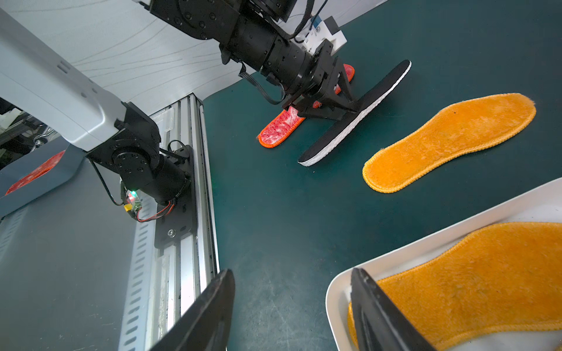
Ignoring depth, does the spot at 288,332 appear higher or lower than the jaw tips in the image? lower
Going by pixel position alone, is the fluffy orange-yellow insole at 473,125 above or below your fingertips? above
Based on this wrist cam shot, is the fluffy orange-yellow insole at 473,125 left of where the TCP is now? nope
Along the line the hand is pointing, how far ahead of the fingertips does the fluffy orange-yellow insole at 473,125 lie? approximately 21.7 centimeters
